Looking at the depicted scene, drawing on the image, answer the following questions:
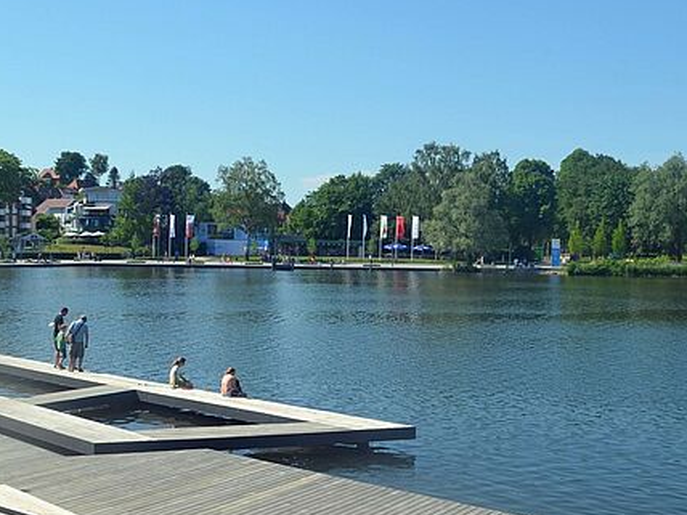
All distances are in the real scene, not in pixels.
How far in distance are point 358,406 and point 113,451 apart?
919 centimetres

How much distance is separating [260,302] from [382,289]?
54.2 feet

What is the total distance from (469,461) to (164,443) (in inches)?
215

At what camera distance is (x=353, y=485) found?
45.2 feet

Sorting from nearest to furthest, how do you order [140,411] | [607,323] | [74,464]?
1. [74,464]
2. [140,411]
3. [607,323]

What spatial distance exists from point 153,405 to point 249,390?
488 centimetres

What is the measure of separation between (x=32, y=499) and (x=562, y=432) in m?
12.6

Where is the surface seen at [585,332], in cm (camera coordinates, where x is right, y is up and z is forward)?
(981, -306, 4099)

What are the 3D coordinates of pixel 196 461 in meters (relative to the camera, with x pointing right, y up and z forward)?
(-2.17, -3.02, 15.01)

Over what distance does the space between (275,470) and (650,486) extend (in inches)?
251

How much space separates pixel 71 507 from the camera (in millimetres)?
12442

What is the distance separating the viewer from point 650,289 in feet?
235

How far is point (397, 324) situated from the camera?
44360mm

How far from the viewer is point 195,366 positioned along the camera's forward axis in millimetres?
30080

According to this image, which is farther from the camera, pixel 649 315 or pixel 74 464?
pixel 649 315

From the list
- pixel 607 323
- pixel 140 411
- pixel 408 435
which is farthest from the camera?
pixel 607 323

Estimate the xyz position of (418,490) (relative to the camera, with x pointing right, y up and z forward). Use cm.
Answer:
(117, -365, 1582)

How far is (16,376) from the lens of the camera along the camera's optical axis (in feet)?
82.2

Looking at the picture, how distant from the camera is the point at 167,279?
7959 centimetres

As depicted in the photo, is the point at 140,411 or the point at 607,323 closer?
the point at 140,411

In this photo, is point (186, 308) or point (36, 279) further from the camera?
point (36, 279)

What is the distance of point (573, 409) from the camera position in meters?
23.4

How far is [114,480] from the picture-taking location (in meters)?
13.8
